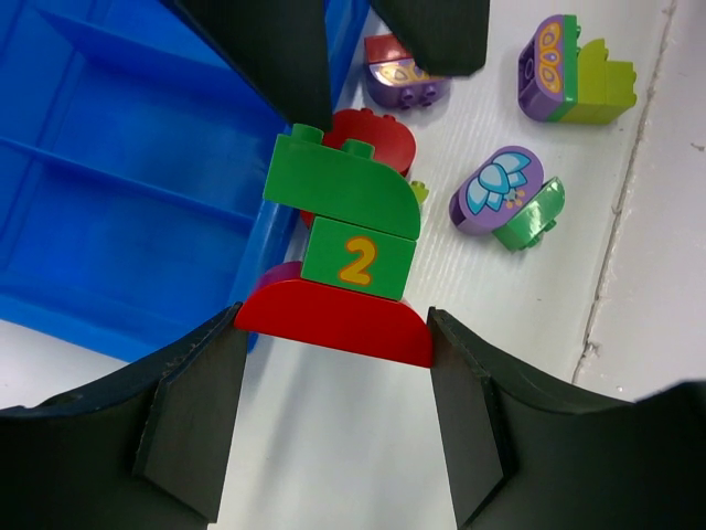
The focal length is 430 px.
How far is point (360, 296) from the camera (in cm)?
12.9
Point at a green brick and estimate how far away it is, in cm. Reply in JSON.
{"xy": [329, 260], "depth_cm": 12.6}
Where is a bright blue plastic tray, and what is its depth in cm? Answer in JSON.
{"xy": [138, 225], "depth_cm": 30.6}
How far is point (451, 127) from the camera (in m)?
0.32
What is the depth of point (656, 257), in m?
0.30
